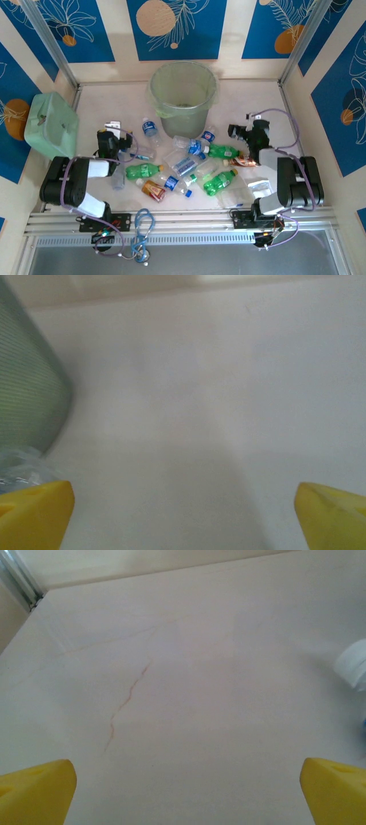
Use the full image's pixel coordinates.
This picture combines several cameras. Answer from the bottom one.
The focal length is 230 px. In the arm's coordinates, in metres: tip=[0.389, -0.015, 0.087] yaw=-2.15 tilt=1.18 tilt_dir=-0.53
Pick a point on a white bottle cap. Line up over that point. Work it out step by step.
White bottle cap: pixel (353, 663)
Spot straight below the gripper: (200, 810)
Offset right in the image: about 0.111 m
Offset up in the image: about 0.075 m
Image right, in the arm's axes = (cos(yaw), sin(yaw)) = (cos(-2.15), sin(-2.15)) = (-0.547, -0.837)
Image up, in the arm's axes = (-sin(yaw), cos(yaw)) = (0.837, -0.547)
Move = offset right * image right + offset up * image up = 0.111 * (-0.547, -0.837) + 0.075 * (0.837, -0.547) = (0.002, -0.134) m
Goal = tip + move = (0.389, -0.015) + (0.002, -0.134) = (0.391, -0.149) m
Distance to move = sqrt(0.002^2 + (-0.134)^2) = 0.134 m
Lined up before the move (within 0.02 m)? 0.134 >= 0.02, so no
